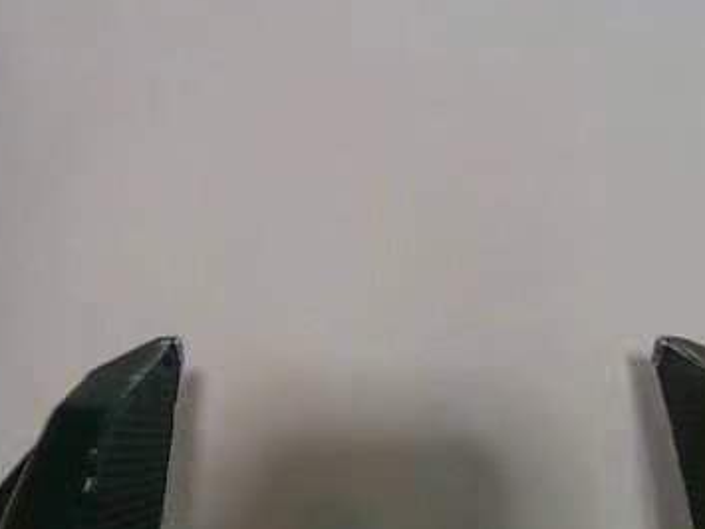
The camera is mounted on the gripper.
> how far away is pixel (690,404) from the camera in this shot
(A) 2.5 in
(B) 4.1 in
B
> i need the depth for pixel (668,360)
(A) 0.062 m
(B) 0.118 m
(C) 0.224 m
B
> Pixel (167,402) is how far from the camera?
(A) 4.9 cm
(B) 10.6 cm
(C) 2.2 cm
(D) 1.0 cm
B
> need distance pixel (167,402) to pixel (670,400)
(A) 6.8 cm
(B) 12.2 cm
A
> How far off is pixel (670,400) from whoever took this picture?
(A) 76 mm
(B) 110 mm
B
